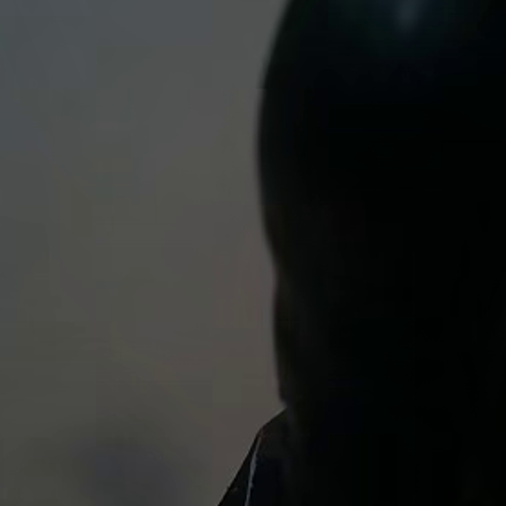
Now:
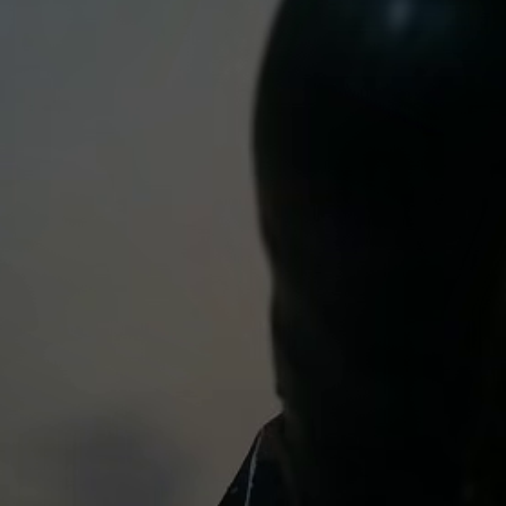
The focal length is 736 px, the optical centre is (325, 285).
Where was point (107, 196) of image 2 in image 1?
[188, 180]
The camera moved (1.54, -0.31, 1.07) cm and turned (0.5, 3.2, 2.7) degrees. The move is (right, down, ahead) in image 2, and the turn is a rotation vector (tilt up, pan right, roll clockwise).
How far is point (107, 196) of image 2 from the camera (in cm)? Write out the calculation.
In image 1: (188, 180)
Lens distortion: small
With the camera's turn undone = (188, 180) rotated by (-0.5, -3.2, -2.7) degrees = (140, 193)
Shift in x = 140 - 107 = 33 px
Pixels from centre = 140 - 325 = -185 px
Depth = (focal length * move right - pixels from centre * move ahead) / shift = (736 * 1.54 - (-185) * 1.07) / 33 = (1133.44 - (-197.95)) / 33 = 1331.39 / 33 = 40.3 cm
